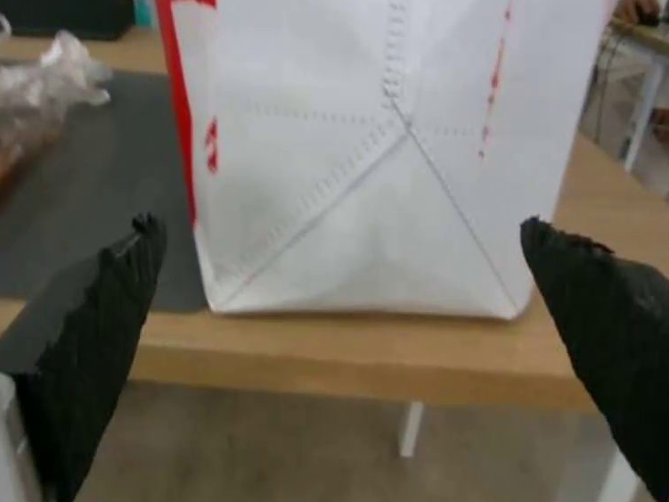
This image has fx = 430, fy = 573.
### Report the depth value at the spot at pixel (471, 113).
0.221 m

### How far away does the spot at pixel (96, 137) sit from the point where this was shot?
0.421 m

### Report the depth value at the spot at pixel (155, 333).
0.242 m

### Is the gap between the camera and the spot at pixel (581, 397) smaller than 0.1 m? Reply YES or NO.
NO

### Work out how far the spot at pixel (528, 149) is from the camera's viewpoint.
0.232 m

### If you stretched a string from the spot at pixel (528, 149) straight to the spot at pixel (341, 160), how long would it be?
0.099 m

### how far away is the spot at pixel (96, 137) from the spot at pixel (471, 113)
0.370 m

